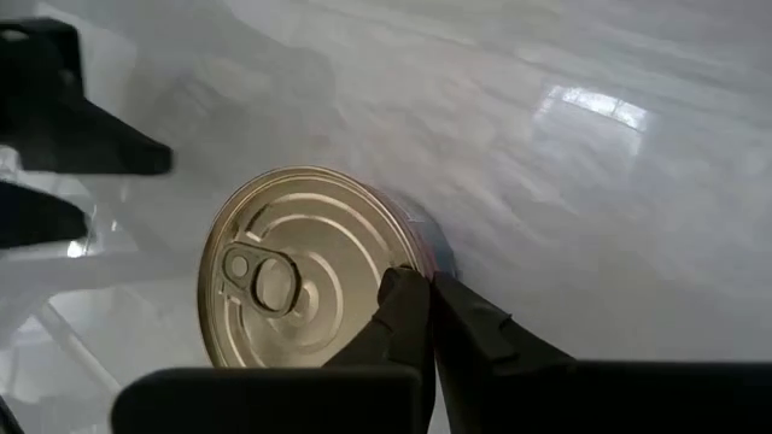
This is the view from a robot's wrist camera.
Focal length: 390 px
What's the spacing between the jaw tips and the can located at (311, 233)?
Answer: 0.04 metres.
